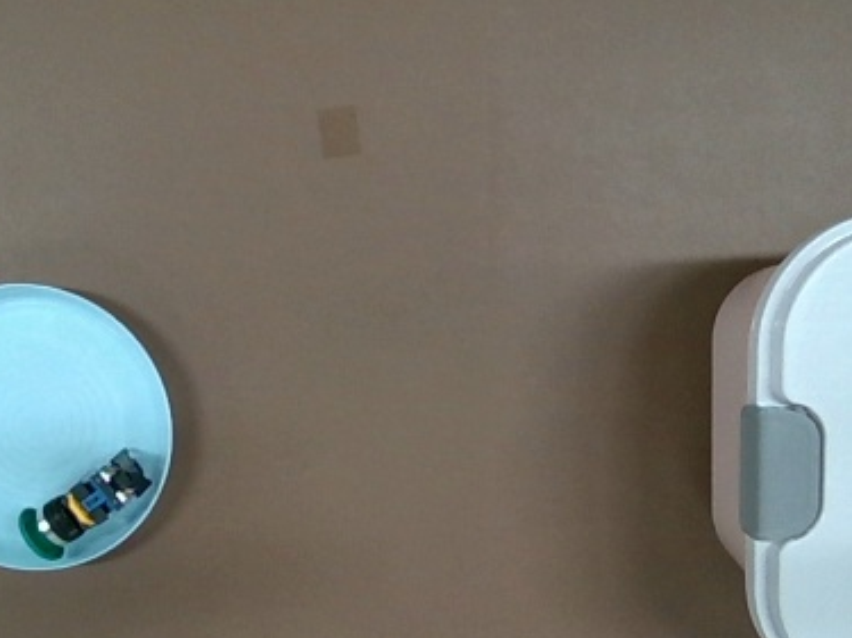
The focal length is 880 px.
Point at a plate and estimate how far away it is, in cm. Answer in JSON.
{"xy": [19, 389], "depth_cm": 57.3}
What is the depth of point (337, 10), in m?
0.534
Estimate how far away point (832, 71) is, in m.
0.533
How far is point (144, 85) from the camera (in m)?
0.544
